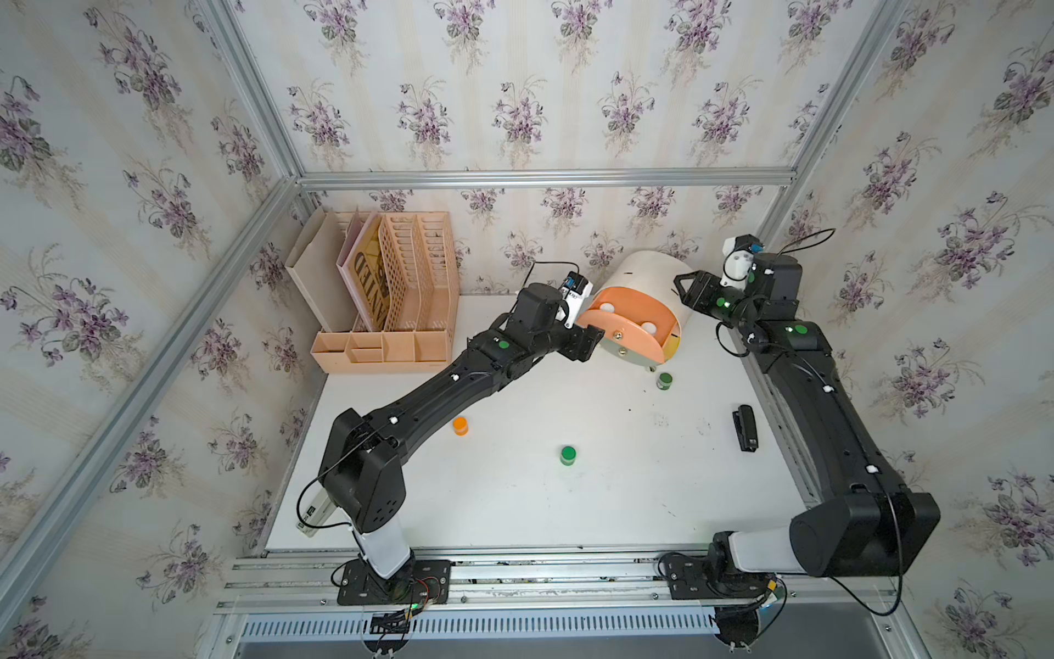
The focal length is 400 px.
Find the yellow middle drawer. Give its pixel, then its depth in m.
(673, 344), 0.917 m
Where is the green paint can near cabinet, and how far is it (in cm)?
(663, 383), 100.1 cm
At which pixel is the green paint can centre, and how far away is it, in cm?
(568, 453), 87.6 cm
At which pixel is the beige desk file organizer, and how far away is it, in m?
(405, 285), 1.217 m
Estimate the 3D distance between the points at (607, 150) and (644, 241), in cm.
29.6
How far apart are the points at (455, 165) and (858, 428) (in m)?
0.922
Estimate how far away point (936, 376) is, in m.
0.678
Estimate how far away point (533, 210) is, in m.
1.068
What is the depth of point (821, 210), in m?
0.926
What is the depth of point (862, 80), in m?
0.797
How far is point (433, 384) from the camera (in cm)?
52.0
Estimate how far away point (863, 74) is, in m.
0.792
